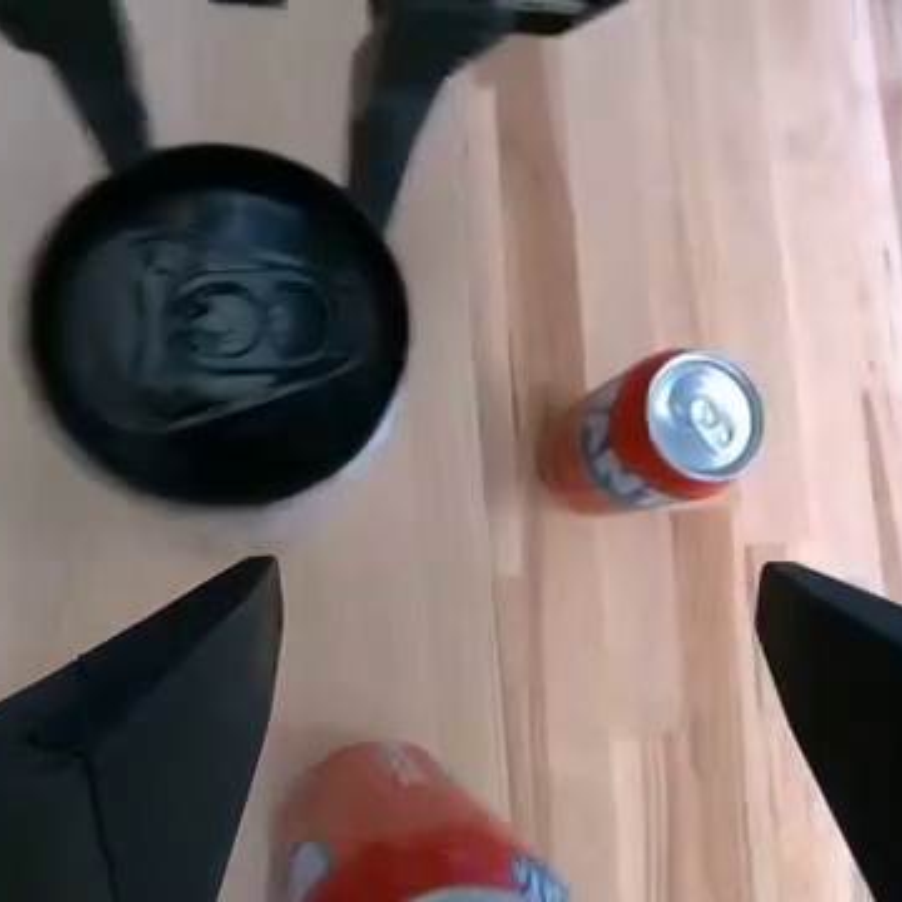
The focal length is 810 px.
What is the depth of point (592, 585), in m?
0.439
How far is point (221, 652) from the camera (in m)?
0.083
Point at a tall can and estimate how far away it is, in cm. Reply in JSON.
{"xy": [652, 442], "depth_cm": 32.7}
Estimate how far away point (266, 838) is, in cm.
24.7
